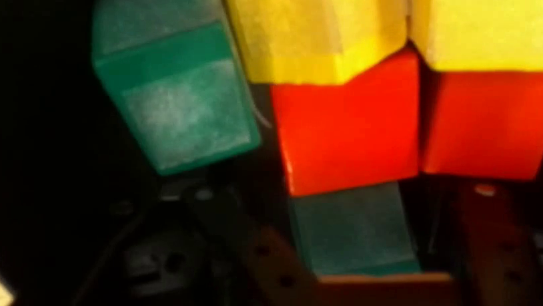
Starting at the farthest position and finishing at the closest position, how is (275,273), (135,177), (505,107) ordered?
(135,177), (505,107), (275,273)

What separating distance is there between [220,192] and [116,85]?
0.040m

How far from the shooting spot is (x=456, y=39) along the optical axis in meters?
0.097

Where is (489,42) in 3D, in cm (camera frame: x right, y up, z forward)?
(4.2, 2.1, 9.7)

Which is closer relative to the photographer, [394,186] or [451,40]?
[451,40]

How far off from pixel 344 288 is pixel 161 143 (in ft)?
0.159

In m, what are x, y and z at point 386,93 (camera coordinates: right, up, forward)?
(0.026, 0.014, 0.114)

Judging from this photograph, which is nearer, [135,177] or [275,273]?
[275,273]

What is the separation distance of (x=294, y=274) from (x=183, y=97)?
41mm

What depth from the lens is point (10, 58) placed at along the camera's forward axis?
96 millimetres

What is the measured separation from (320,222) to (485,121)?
48 millimetres

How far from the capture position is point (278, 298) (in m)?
0.087

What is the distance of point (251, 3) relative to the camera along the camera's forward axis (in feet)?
0.315

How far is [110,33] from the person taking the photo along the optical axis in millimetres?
94

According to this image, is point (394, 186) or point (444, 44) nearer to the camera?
point (444, 44)

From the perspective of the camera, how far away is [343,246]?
133mm

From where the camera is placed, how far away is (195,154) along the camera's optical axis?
10.8cm

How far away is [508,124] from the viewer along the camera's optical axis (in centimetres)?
11.6

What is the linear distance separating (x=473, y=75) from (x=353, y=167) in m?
0.036

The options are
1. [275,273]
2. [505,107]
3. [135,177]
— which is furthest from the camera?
[135,177]

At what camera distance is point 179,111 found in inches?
3.96

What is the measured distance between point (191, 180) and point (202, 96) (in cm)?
3.0

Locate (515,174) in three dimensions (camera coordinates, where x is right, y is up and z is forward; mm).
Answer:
(59, -5, 122)
